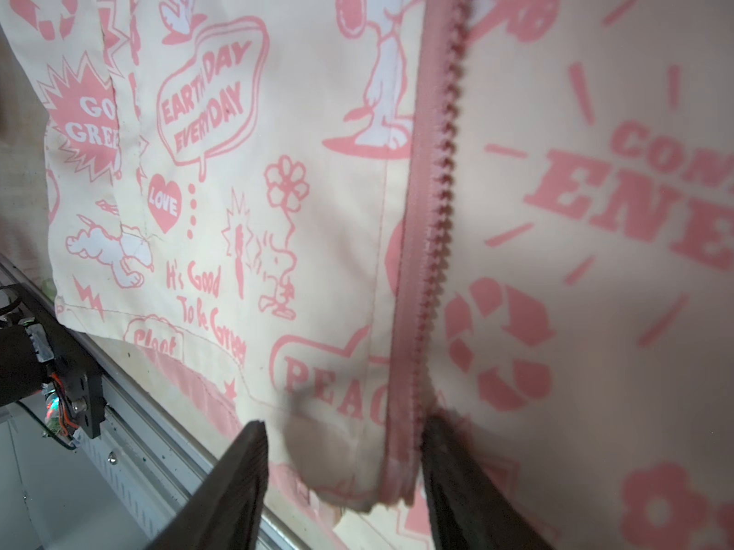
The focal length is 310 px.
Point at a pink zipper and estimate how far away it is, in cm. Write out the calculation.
Position in the image: (416, 233)
Opposite edges: (402, 249), (441, 253)
Apparent size = √((441 − 402)² + (253 − 249)²) = 39 px
Real size ≈ 1.0 cm
Distance from the camera = focal length × real size / apparent size = 310 × 1.0 / 39 = 7.9 cm
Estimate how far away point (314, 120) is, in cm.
8.8
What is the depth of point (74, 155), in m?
0.17
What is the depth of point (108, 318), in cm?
18.9
